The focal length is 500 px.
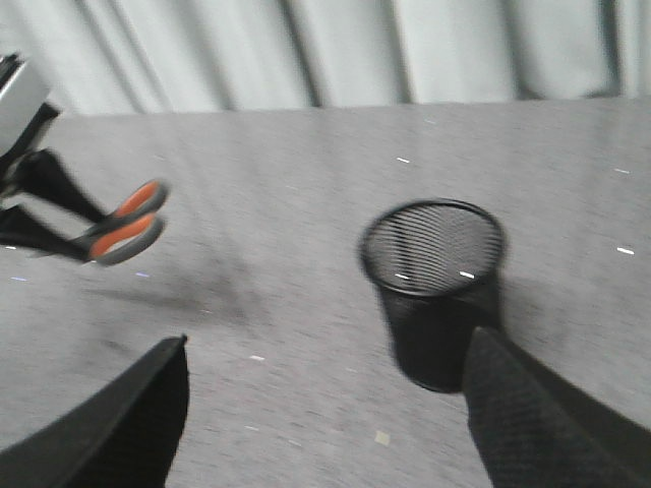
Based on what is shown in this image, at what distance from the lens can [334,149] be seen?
0.63 meters

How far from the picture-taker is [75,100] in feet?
3.03

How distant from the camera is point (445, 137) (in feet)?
1.93

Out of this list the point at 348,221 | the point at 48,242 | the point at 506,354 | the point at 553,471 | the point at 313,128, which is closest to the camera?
the point at 553,471

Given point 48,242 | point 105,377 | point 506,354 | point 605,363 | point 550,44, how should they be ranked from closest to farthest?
point 506,354
point 605,363
point 48,242
point 105,377
point 550,44

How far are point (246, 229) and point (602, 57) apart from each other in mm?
459

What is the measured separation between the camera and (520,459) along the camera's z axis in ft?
0.29

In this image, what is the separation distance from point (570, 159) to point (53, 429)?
0.52 metres

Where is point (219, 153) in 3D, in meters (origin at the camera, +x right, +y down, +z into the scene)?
(-0.155, -0.113, 0.699)

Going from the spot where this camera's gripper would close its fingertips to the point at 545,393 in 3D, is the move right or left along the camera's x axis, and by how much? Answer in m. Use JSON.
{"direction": "right", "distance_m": 0.035}

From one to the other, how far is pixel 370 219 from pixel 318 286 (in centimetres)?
10.0

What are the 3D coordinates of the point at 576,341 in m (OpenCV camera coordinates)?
(0.167, 0.073, 0.340)

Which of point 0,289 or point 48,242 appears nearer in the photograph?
point 48,242

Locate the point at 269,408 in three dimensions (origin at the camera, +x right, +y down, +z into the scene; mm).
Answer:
(-43, 124, 355)

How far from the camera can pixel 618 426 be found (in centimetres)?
7.3

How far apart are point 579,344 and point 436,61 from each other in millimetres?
415

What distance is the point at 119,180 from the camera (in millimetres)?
707

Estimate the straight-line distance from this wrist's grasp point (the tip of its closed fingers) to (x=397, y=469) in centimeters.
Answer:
21.7

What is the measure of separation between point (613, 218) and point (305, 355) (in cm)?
28.1

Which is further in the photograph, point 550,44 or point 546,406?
point 550,44

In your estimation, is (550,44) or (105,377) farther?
(550,44)

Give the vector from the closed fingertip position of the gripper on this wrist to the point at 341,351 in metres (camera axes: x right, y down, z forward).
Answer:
(0.008, 0.058, 0.261)

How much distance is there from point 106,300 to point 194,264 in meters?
0.09

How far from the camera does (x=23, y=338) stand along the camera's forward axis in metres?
0.48

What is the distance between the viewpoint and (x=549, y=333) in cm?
34.9

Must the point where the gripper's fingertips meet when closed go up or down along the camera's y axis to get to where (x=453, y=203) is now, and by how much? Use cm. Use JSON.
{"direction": "up", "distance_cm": 5.1}

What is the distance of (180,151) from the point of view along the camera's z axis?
73.2 centimetres
